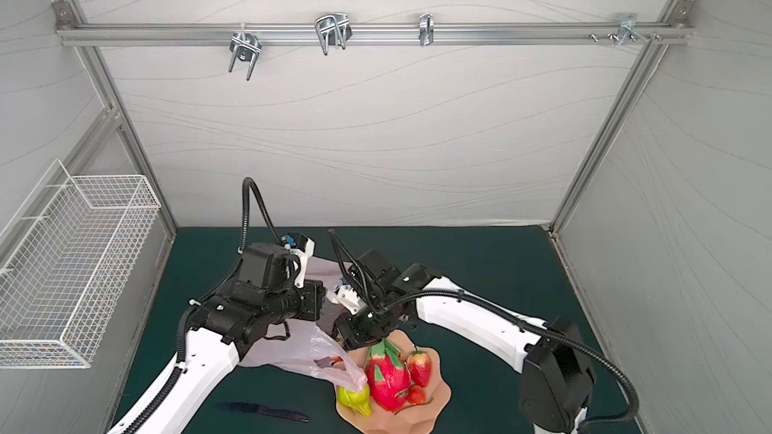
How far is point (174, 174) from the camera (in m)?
1.13
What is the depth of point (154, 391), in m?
0.46
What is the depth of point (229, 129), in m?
1.02
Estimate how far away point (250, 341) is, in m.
0.54
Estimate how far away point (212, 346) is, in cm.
50.0
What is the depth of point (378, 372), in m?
0.84
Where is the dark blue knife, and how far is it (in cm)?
(275, 413), 88.7 cm
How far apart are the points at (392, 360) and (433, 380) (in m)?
0.11
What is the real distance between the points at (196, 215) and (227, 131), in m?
0.32
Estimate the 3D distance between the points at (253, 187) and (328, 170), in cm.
49.9
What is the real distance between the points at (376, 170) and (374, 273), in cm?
49.2
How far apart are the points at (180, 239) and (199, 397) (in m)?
0.86
